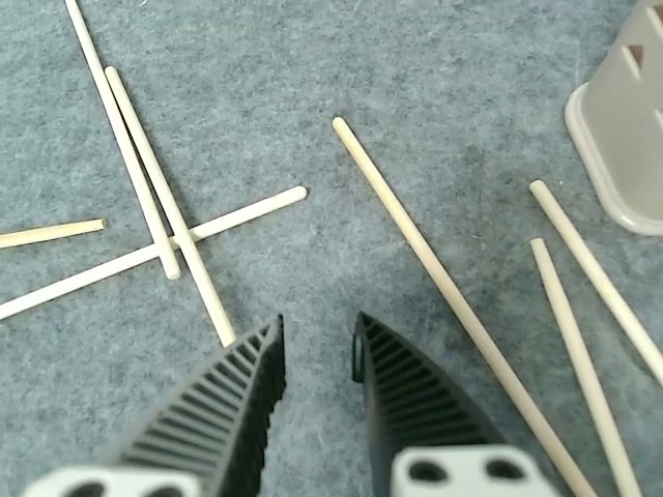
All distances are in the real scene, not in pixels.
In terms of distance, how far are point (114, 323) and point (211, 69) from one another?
123mm

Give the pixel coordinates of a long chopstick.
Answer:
(453, 295)

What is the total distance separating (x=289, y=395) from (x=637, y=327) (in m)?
0.121

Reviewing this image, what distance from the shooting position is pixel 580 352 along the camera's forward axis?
159 millimetres

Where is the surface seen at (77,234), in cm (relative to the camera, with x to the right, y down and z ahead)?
(-10.7, -0.7, 19.9)

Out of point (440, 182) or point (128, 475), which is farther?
point (440, 182)

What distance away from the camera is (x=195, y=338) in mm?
179

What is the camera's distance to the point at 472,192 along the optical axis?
7.34 inches

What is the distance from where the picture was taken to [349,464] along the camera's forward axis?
0.159 metres

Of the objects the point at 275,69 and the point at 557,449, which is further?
the point at 275,69

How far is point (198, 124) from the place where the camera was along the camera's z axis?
212 mm

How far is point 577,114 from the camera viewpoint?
0.617ft

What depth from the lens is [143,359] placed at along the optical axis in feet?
0.584

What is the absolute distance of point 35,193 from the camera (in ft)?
0.683

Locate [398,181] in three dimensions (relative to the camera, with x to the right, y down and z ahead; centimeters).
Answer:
(2.8, -2.8, 19.2)

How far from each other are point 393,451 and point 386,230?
11.0 cm

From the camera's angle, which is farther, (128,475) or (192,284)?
(192,284)

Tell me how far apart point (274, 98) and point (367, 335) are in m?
0.132
